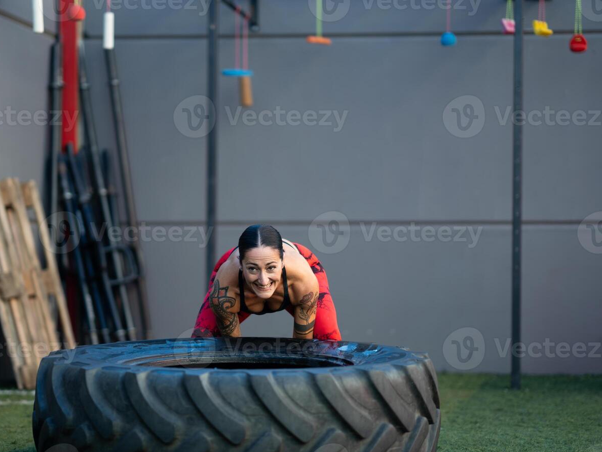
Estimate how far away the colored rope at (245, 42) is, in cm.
1081.2
